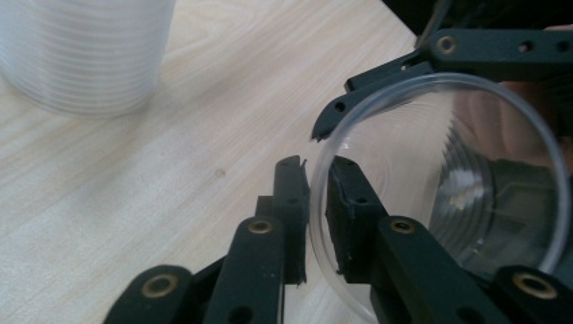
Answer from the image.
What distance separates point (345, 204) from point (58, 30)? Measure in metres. 0.119 metres
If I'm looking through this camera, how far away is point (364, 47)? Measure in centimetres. 33.4 centimetres
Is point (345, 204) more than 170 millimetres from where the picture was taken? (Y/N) N
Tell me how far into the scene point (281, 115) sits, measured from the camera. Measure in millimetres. 218 millimetres
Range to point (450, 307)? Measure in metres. 0.047 metres
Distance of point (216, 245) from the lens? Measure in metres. 0.151 metres
